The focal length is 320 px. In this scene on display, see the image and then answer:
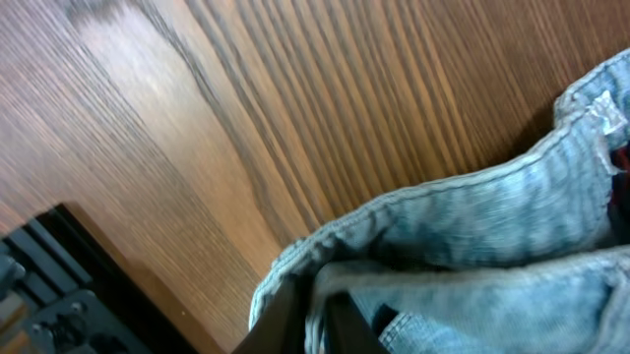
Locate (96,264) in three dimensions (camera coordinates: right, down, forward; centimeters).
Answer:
(-14.2, 5.6, 20.5)

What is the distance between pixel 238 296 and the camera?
216mm

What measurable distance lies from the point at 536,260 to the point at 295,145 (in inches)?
5.39

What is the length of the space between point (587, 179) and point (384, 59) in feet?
0.366

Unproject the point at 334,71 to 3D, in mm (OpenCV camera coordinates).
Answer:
(9, -53, 158)

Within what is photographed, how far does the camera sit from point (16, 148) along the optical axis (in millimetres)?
192

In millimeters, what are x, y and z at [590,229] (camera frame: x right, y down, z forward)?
(135, 25, 155)

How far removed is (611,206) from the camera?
0.155 m

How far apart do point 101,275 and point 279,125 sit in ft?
0.504

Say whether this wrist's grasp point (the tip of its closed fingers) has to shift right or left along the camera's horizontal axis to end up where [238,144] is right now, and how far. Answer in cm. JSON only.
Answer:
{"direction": "left", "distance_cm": 4.1}

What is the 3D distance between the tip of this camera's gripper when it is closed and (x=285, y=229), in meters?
0.099

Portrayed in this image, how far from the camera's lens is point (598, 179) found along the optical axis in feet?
0.492

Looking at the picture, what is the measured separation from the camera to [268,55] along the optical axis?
0.518ft

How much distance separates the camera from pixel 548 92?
0.151 meters

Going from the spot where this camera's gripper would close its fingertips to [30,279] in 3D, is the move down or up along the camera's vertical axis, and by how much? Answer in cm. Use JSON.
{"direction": "down", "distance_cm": 3.1}

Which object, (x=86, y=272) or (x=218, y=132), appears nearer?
(x=218, y=132)

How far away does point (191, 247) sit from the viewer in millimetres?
205

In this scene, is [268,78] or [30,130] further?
[30,130]

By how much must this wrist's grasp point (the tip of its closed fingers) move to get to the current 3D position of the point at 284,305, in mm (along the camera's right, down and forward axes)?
(-6, -4, -22)

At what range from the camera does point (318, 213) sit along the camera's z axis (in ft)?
0.613

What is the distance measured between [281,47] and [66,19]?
11.2 cm

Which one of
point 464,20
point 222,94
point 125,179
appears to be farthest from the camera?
point 125,179

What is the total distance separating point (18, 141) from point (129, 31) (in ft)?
0.339

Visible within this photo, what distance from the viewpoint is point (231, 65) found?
16.1 cm

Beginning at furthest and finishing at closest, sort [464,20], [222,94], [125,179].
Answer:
1. [125,179]
2. [222,94]
3. [464,20]

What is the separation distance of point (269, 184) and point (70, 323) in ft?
0.526
